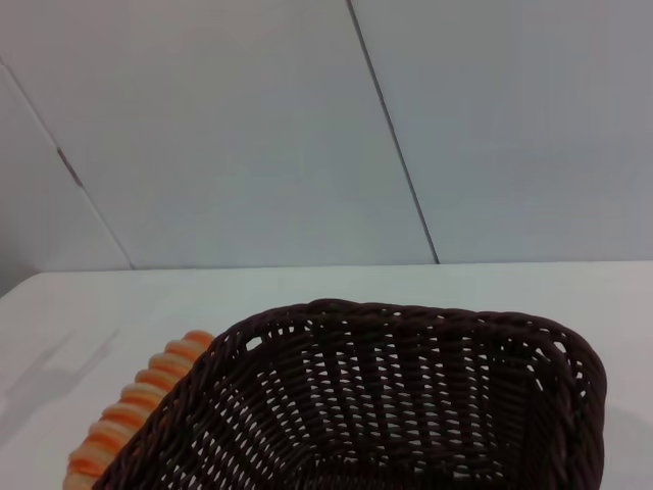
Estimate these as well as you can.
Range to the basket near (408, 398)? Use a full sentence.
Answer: In this image, the depth of the basket near (408, 398) is roughly 30.0 centimetres.
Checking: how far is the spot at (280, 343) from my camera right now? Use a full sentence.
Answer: The spot at (280, 343) lies at roughly 30.5 centimetres from the camera.
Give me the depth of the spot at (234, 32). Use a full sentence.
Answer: Looking through the camera, the spot at (234, 32) is about 41.3 centimetres away.
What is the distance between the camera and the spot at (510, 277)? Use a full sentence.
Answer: The spot at (510, 277) is at a depth of 43.4 centimetres.
